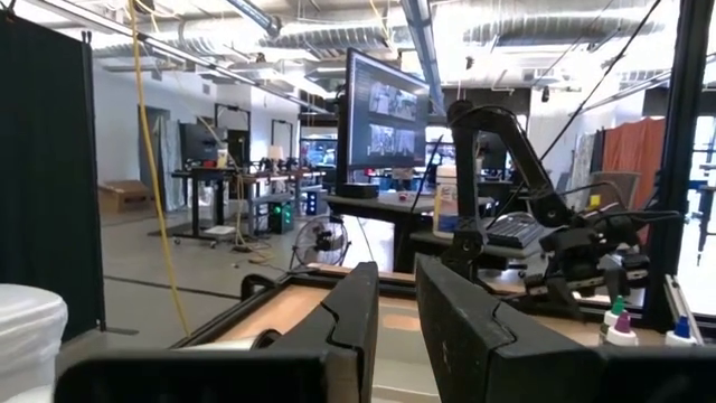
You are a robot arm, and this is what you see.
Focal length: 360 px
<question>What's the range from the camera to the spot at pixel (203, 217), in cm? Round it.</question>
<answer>458 centimeters</answer>
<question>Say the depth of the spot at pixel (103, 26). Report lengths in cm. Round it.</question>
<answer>366 centimeters</answer>
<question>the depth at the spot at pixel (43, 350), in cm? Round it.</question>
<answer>115 centimeters</answer>
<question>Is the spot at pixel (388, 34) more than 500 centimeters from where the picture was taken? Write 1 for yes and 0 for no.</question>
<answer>0</answer>
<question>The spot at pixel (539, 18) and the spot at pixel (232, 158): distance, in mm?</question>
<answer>3543 millimeters</answer>
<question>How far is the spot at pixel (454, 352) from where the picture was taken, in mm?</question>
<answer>75 millimeters</answer>
